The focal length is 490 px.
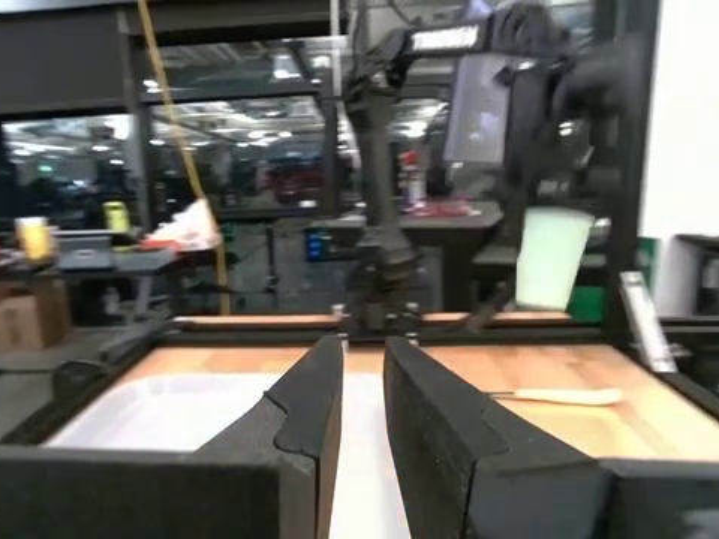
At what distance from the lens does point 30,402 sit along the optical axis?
91.17 inches

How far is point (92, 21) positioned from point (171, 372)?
328.0 centimetres

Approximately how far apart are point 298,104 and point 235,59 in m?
0.535

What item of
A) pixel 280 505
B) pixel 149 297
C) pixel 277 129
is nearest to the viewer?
pixel 280 505

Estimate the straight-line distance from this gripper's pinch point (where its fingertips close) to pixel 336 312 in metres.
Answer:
0.822

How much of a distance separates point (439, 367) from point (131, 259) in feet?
7.130

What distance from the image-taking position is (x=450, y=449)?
0.212 ft

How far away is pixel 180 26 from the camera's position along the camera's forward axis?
9.866 ft

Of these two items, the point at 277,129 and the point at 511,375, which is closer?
the point at 511,375

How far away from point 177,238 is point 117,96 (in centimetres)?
144.7

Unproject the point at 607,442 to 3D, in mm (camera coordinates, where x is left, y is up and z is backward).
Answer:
(-247, -173, -503)

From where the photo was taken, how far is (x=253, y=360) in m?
0.722

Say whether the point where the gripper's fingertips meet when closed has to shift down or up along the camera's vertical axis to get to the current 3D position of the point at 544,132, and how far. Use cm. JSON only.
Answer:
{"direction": "up", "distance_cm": 17.1}

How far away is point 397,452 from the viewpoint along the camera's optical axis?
9.0cm

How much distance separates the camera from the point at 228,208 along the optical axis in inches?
137.21

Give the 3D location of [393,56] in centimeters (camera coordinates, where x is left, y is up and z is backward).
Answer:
(-4.5, 29.7, -68.2)

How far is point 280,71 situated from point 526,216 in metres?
3.218

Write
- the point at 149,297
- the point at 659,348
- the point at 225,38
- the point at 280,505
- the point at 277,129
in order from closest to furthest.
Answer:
the point at 280,505
the point at 659,348
the point at 149,297
the point at 225,38
the point at 277,129

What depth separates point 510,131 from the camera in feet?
1.882

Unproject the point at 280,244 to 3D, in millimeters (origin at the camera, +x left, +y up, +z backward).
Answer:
(586, 182, -3547)

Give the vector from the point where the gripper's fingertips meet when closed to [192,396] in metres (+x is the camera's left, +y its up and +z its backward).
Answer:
(0.213, -0.141, -0.487)

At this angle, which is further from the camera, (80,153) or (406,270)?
(80,153)

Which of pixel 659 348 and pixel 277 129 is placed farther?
pixel 277 129

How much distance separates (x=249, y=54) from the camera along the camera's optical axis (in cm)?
336.6

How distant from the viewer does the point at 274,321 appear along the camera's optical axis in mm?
869

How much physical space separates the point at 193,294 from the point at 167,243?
2.320ft

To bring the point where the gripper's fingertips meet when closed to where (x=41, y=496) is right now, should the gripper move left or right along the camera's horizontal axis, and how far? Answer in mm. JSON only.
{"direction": "left", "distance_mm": 24}
